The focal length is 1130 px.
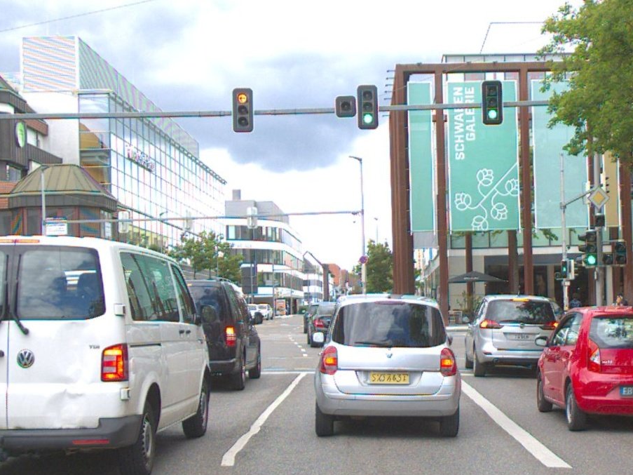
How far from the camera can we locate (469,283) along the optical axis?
7254 cm

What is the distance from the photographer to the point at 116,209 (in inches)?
2753

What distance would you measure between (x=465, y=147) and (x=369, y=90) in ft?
101

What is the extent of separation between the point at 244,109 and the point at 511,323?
29.8 ft

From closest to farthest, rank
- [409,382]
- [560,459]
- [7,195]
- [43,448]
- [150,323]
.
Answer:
[43,448]
[150,323]
[560,459]
[409,382]
[7,195]

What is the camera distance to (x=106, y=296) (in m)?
9.00

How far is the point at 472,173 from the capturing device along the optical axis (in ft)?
190

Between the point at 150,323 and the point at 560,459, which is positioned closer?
the point at 150,323

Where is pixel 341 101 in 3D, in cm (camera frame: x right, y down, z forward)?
(63, -317, 2796)

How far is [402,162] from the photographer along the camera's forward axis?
58.0 m

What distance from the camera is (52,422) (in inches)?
351

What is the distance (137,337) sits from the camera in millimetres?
9308

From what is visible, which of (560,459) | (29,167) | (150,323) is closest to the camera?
(150,323)

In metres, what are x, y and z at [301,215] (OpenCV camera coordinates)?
(-0.73, -1.06, 58.72)

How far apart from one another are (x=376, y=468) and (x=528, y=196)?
4871 centimetres

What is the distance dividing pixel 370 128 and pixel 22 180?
184ft

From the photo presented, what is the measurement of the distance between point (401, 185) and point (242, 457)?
47455 mm

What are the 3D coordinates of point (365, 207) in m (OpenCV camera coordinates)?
(2.55, -1.49, 58.74)

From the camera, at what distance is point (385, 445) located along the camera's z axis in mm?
12058

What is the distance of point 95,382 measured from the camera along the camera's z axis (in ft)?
29.4

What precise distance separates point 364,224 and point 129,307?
1951 inches

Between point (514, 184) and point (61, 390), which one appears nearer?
point (61, 390)

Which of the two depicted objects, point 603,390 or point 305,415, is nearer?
point 603,390
